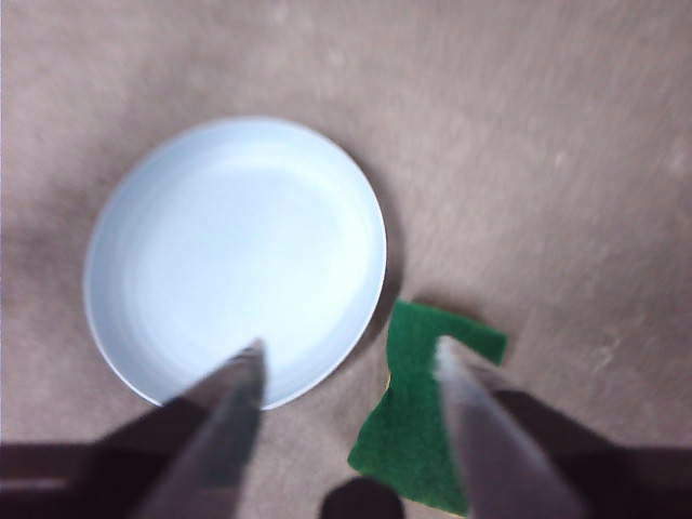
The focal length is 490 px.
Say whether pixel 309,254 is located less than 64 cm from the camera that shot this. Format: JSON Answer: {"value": true}
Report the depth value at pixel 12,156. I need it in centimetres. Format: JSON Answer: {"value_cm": 39.2}
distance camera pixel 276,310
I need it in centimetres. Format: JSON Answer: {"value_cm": 32.0}
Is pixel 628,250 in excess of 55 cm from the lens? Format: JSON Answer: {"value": false}
